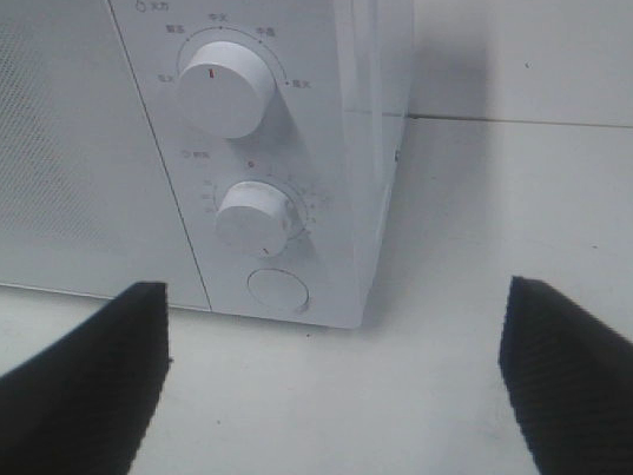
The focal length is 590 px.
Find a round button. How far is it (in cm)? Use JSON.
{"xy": [277, 291], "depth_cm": 33.4}
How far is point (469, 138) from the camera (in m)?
0.51
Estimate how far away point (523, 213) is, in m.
0.43
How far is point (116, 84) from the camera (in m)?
0.27
